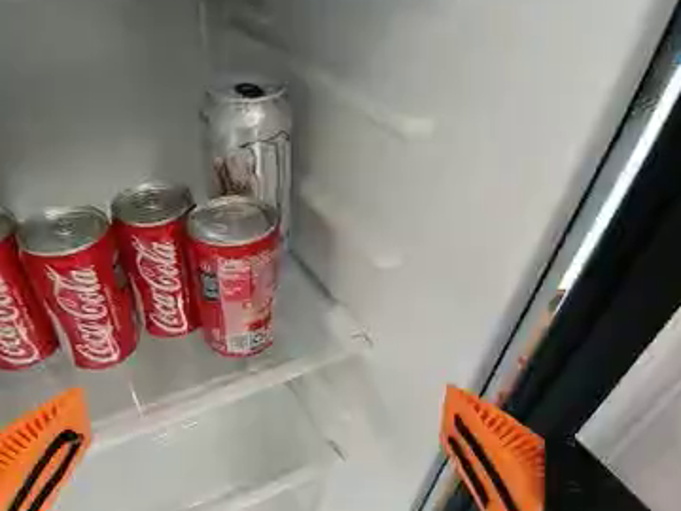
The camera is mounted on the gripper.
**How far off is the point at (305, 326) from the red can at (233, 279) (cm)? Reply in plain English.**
The distance separating the red can at (233, 279) and the point at (305, 326) is roughly 9.9 cm.

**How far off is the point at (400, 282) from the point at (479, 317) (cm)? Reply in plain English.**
The distance separating the point at (479, 317) and the point at (400, 282) is roughly 5.9 cm.

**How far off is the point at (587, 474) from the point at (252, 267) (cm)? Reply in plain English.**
The distance separating the point at (252, 267) and the point at (587, 474) is roughly 19.2 cm.

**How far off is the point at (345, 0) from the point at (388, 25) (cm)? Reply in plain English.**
The distance separating the point at (388, 25) and the point at (345, 0) is roughly 4.0 cm.

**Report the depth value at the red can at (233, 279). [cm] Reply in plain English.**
From the lens, the red can at (233, 279) is about 27.0 cm away.

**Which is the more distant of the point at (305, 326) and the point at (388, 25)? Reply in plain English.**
Comparing how far the point at (305, 326) and the point at (388, 25) are from the camera, the farther is the point at (305, 326).

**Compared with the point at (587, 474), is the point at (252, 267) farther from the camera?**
yes

